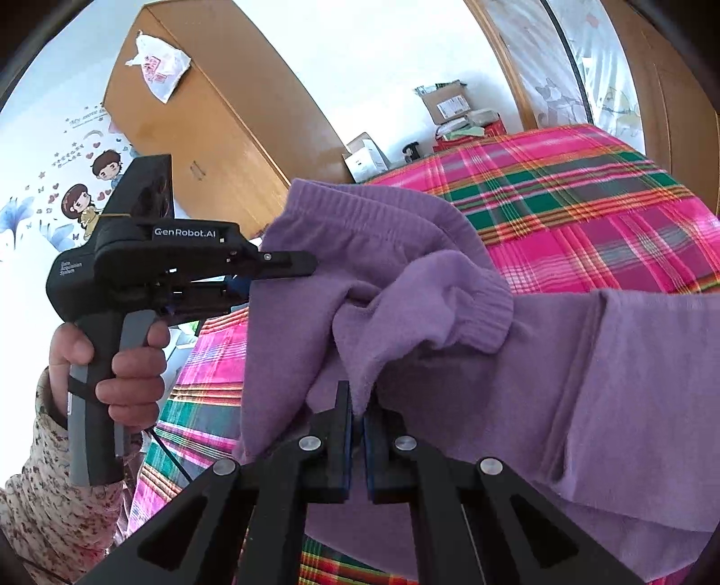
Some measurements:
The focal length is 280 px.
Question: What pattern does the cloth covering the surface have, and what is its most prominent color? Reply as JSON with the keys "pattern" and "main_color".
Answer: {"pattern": "plaid", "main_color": "pink"}

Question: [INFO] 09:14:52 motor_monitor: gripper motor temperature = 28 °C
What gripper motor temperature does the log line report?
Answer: The log line reports a gripper motor temperature of 28 °C.

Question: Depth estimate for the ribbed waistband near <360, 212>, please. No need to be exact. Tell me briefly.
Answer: Estimated at 167 mm.

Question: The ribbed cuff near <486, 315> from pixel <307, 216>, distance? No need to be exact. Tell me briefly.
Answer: approx 126 mm

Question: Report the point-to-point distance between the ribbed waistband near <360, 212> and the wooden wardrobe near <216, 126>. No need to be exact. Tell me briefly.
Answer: Straight line: 1135 mm.

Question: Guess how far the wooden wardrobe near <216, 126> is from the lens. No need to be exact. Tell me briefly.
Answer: 832 mm.

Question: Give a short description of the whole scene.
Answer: A black gripper reaches in from the bottom and meets a purple fabric garment spread over a colorful plaid cloth. On the left, a hand holds another black handheld device that is also at the garment. Behind them are a brown wooden cabinet, white walls with cartoon decals and a few small boxes.

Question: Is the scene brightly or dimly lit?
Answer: Brightly lit

